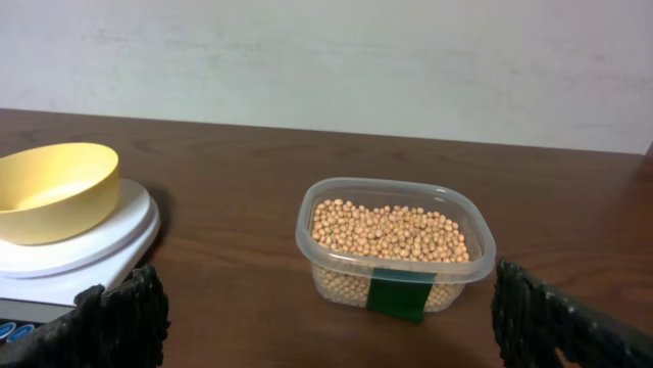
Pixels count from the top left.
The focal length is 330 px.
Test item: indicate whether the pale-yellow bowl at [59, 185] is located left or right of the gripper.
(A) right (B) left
(B) left
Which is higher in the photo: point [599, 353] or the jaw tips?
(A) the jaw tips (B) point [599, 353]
(A) the jaw tips
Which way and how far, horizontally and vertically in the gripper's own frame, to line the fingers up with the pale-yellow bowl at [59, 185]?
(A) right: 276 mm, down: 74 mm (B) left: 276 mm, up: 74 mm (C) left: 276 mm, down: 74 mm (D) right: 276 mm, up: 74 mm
(C) left: 276 mm, down: 74 mm
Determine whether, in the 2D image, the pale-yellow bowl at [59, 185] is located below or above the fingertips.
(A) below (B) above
(B) above
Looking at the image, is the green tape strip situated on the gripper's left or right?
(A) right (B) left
(A) right
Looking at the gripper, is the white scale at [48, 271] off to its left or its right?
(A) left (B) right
(A) left
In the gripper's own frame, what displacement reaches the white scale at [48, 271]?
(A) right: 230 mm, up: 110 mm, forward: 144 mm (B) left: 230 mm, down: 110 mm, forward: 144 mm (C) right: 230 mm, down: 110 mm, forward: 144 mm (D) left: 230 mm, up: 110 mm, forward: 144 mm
(B) left: 230 mm, down: 110 mm, forward: 144 mm
